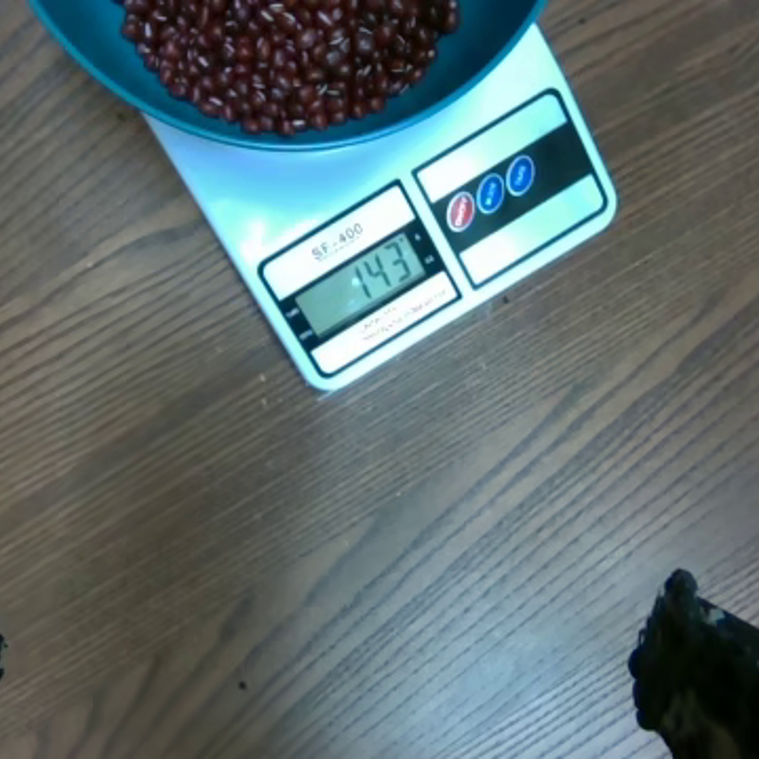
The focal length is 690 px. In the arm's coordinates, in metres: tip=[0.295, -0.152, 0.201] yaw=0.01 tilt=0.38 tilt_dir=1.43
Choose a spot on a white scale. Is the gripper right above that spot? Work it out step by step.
White scale: pixel (382, 230)
Going straight down, the gripper lands at: (299, 419)
Offset right in the image: about 0.033 m
Offset up in the image: about 0.081 m
Image right, in the arm's axes = (cos(yaw), sin(yaw)) = (cos(0.01), sin(0.01)) = (1.000, 0.010)
Image up, in the arm's axes = (-sin(yaw), cos(yaw)) = (-0.010, 1.000)
Move = offset right * image right + offset up * image up = 0.033 * (1.000, 0.010) + 0.081 * (-0.010, 1.000) = (0.032, 0.081) m
Goal = tip + move = (0.295, -0.152) + (0.032, 0.081) = (0.327, -0.071) m
Distance to move = sqrt(0.032^2 + 0.081^2) = 0.087 m
Lined up (within 0.02 m)? 0.087 >= 0.02, so no
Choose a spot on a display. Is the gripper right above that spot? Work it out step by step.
Display: pixel (378, 275)
Going straight down, the gripper lands at: (299, 419)
Offset right in the image: about 0.032 m
Offset up in the image: about 0.063 m
Image right, in the arm's axes = (cos(yaw), sin(yaw)) = (cos(0.01), sin(0.01)) = (1.000, 0.010)
Image up, in the arm's axes = (-sin(yaw), cos(yaw)) = (-0.010, 1.000)
Move = offset right * image right + offset up * image up = 0.032 * (1.000, 0.010) + 0.063 * (-0.010, 1.000) = (0.031, 0.063) m
Goal = tip + move = (0.295, -0.152) + (0.031, 0.063) = (0.326, -0.089) m
Distance to move = sqrt(0.031^2 + 0.063^2) = 0.070 m
Lined up (within 0.02 m)? 0.070 >= 0.02, so no
